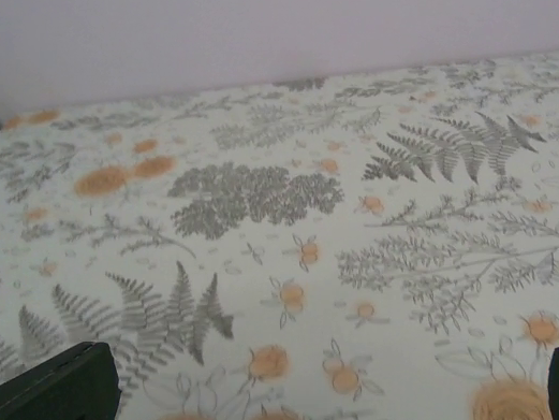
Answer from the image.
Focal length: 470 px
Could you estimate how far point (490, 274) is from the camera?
approximately 25 cm
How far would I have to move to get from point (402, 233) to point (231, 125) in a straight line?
approximately 21 cm
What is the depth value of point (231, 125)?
approximately 43 cm
